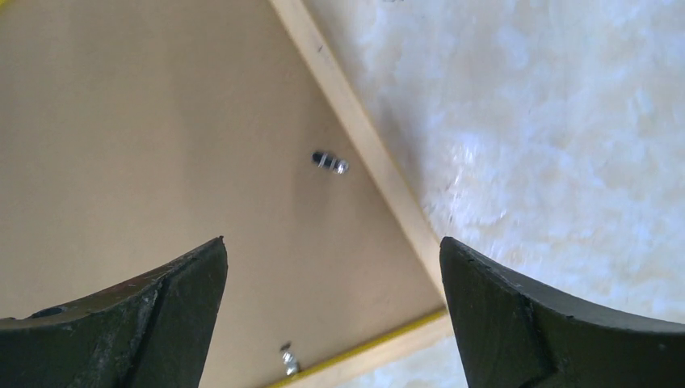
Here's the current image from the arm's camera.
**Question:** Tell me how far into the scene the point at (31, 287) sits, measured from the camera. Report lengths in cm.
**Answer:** 27.1

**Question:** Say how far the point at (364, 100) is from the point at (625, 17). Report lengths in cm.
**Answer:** 15.0

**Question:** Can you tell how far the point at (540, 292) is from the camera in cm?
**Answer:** 8.9

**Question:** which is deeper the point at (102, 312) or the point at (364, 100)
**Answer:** point at (364, 100)

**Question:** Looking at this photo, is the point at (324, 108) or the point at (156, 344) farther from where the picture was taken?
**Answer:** point at (324, 108)

